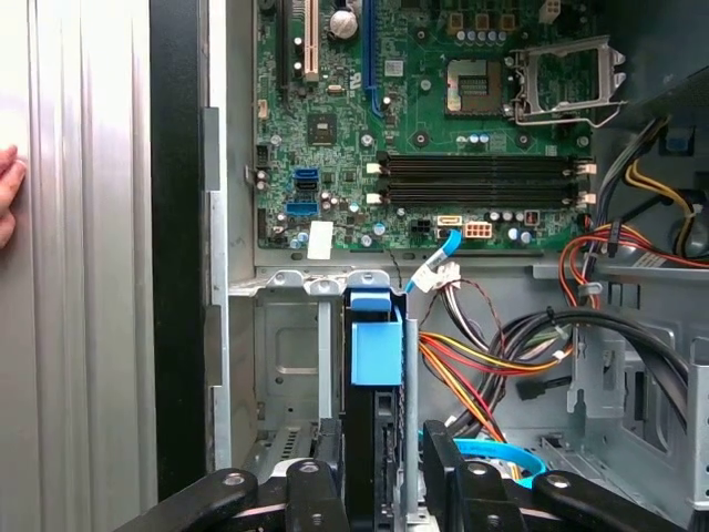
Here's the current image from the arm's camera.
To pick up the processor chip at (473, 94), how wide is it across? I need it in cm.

4 cm

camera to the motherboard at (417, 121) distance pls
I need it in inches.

12 in

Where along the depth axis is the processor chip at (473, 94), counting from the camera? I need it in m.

0.31 m

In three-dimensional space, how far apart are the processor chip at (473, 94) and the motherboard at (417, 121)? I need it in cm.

4 cm

